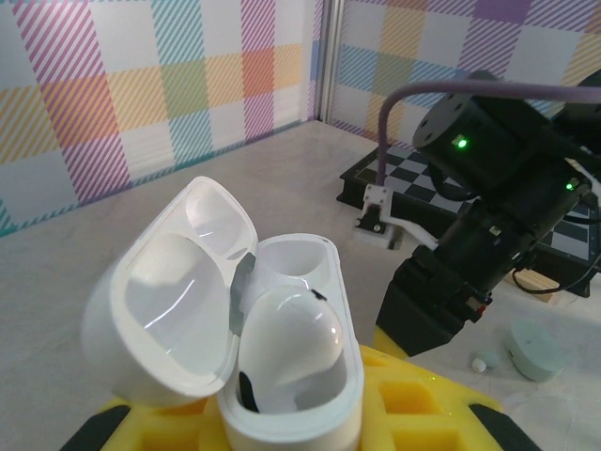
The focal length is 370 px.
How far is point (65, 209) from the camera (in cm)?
55.2
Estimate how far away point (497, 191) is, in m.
0.267
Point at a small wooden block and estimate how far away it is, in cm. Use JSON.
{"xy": [532, 281], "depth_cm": 44.5}
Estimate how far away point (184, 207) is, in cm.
7.5
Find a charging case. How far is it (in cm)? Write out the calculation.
Location: (161, 329)
Endpoints: (115, 263), (362, 386)
Span in the image = √((362 - 115)² + (386 - 263)²) = 276 px
True span ≈ 4.0 cm
Distance from the camera = focal length × true span / span in the image = 370 × 4.0 / 276 = 5.4 cm
